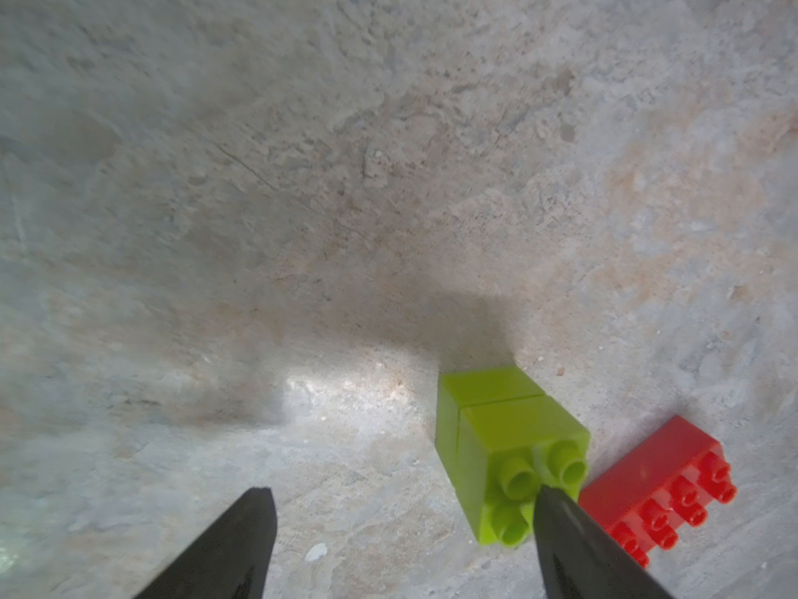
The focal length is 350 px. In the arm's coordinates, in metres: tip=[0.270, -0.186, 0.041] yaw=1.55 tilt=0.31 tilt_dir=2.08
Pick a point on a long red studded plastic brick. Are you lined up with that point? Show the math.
Long red studded plastic brick: pixel (661, 485)
Going straight down, the gripper lands at: (384, 428)
Error right in the picture ~ 0.113 m
Error up in the picture ~ -0.036 m
Picture right, in the arm's axes = (cos(yaw), sin(yaw)) = (cos(1.55), sin(1.55)) = (0.021, 1.000)
Picture up, in the arm's axes = (-sin(yaw), cos(yaw)) = (-1.000, 0.021)
Move = error right * picture right + error up * picture up = 0.113 * (0.021, 1.000) + (-0.036) * (-1.000, 0.021) = (0.038, 0.112) m
Target = tip + move = (0.270, -0.186) + (0.038, 0.112) = (0.308, -0.074) m
Length of the move = sqrt(0.038**2 + 0.112**2) = 0.118 m
Lined up (within 0.02 m)? 0.118 >= 0.02, so no
